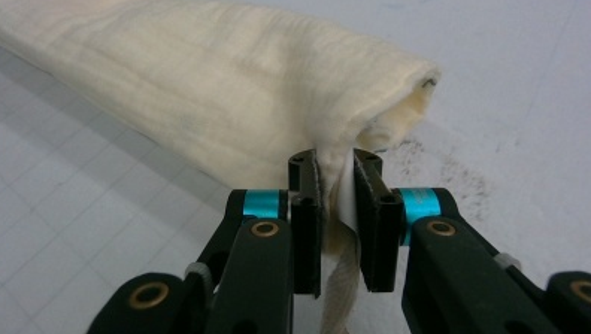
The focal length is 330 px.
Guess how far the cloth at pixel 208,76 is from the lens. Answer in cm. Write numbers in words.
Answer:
thirteen centimetres
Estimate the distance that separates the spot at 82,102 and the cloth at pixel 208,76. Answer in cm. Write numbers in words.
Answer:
eight centimetres
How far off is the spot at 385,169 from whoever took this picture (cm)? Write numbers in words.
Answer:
fourteen centimetres
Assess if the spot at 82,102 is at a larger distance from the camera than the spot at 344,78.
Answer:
yes
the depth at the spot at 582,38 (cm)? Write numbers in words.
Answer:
eighteen centimetres
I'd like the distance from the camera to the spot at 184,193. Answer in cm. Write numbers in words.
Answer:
fourteen centimetres
